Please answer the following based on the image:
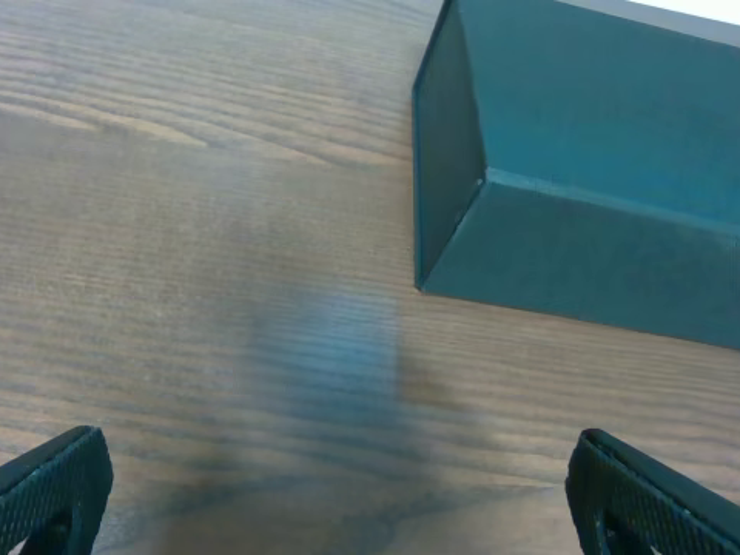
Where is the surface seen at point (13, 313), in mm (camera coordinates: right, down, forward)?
(-150, 15, 199)

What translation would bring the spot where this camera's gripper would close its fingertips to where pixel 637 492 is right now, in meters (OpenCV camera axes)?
(0.048, -0.001, -0.017)

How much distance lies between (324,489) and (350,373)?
51mm

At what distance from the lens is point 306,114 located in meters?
0.32

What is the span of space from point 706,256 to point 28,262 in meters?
0.30

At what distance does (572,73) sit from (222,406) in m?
0.23

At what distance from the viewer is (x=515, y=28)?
269 mm

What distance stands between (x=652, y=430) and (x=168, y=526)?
0.720 feet

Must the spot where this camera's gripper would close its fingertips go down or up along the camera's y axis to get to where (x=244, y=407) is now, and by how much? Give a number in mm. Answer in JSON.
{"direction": "down", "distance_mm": 20}

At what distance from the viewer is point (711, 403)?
266 mm

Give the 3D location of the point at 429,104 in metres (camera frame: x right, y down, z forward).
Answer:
(0.035, -0.104, 0.302)

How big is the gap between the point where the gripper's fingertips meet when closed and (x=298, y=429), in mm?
114

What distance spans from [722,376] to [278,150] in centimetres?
27.4

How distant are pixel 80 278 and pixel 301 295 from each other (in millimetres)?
100

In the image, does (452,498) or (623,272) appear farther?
(623,272)

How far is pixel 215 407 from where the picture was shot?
20.0 centimetres

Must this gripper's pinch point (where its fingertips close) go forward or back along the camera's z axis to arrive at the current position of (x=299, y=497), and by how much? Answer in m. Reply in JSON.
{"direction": "forward", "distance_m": 0.094}

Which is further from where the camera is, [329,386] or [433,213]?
[433,213]

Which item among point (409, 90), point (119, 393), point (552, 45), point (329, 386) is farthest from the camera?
point (409, 90)

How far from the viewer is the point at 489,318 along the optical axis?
26.1 centimetres

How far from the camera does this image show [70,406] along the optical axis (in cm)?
18.5

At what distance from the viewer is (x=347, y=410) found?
8.39 inches

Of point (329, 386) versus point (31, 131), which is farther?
point (31, 131)

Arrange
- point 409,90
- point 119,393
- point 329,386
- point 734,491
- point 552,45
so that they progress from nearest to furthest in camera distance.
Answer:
point 119,393, point 329,386, point 734,491, point 552,45, point 409,90

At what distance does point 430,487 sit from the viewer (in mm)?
204

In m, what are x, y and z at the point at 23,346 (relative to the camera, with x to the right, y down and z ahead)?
(-0.141, 0.028, 0.193)

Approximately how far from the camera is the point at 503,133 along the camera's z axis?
0.21 m
